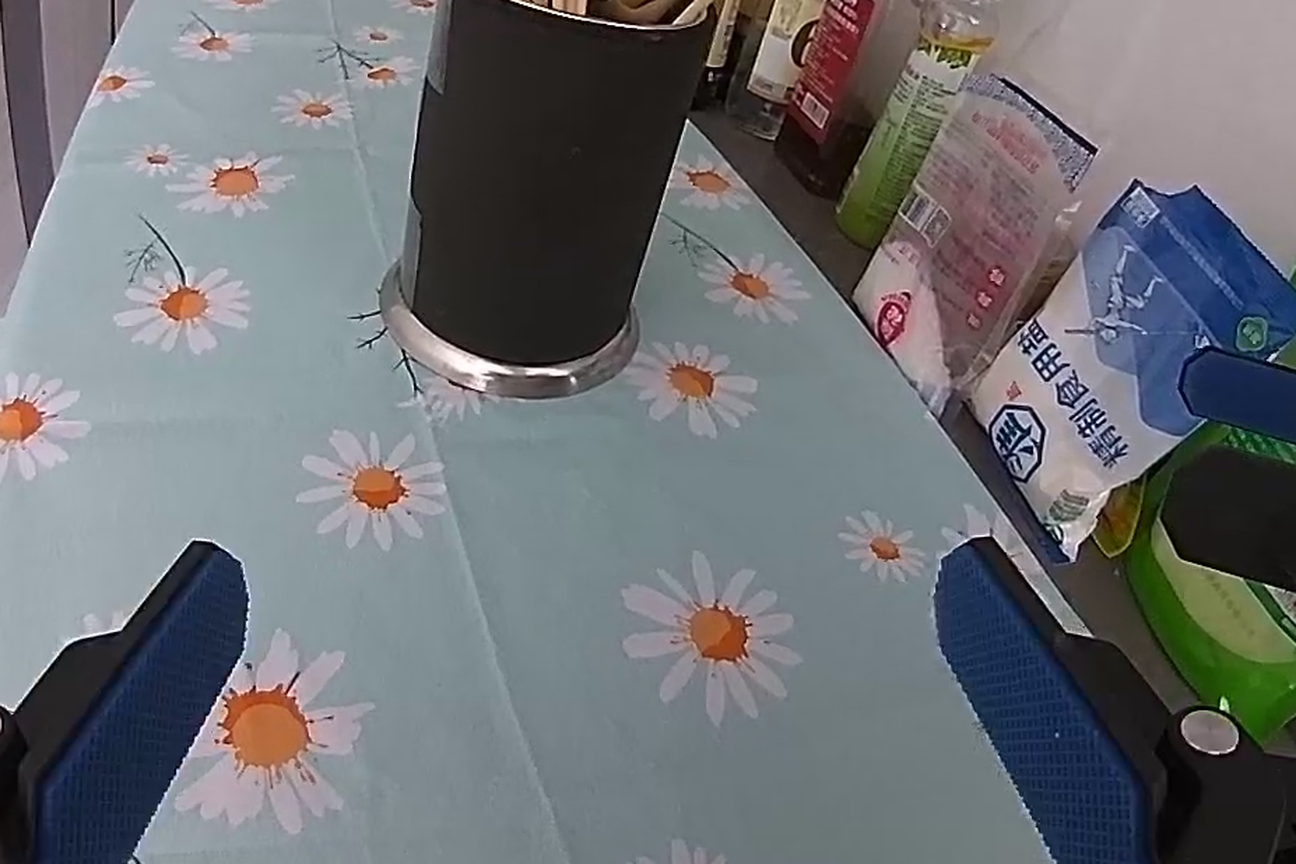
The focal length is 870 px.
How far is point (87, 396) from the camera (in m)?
0.30
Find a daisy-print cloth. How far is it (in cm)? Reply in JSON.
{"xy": [596, 758], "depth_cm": 24.2}
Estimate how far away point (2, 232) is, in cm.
128.6
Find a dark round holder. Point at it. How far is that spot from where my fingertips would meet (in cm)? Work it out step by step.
Where the fingertips would meet: pixel (597, 534), depth ≈ 13.1 cm
Dark round holder: pixel (550, 115), depth ≈ 29.8 cm
Ahead = object depth − fingertip depth = 29.8 − 13.1 = 16.7 cm
Right of the fingertips ≈ -1.7 cm
Down from the fingertips ≈ -10.3 cm
Distance = √(ahead² + right² + down²) = √(16.7² + (-1.7)² + (-10.3)²) = 19.7 cm
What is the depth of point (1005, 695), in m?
0.09
